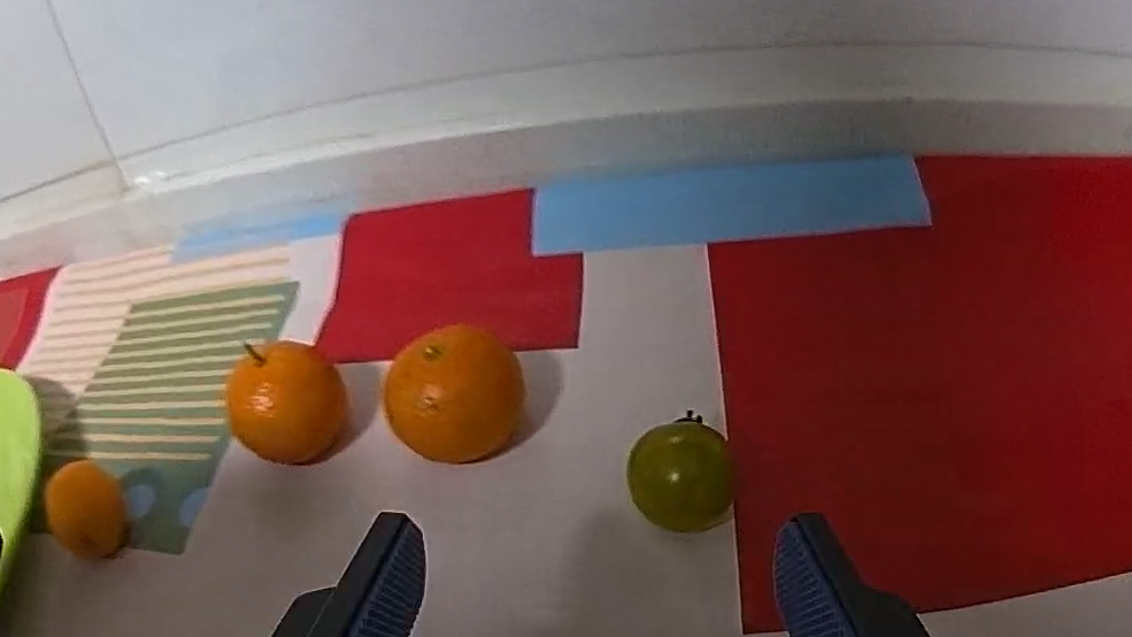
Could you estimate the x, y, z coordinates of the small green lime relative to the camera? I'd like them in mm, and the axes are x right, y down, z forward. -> 20, 36, 171
